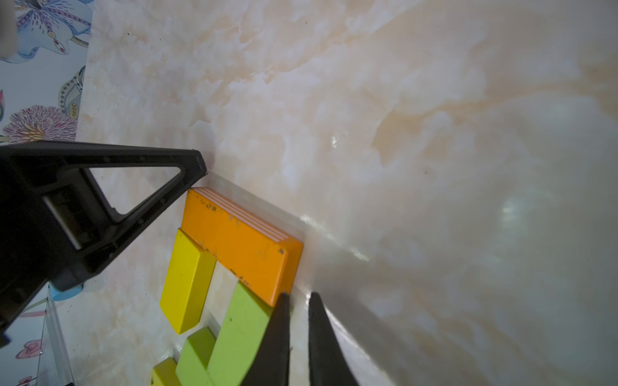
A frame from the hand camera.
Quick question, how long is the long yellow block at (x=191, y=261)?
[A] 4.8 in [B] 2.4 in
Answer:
[B]
